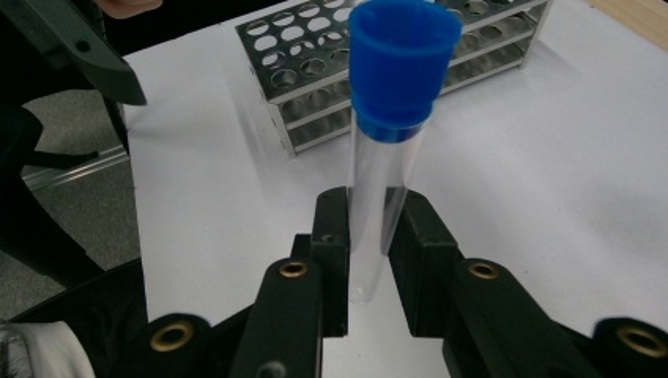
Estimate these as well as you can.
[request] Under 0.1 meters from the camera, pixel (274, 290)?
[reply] yes
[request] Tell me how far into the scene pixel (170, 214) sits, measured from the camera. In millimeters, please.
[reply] ~291 millimeters
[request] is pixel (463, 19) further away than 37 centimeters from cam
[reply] no
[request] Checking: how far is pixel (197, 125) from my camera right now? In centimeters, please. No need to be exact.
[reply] ~34 centimeters
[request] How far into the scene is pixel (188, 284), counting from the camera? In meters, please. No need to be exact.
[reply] ~0.26 meters
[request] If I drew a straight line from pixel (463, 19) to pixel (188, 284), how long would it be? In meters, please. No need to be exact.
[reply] ~0.29 meters
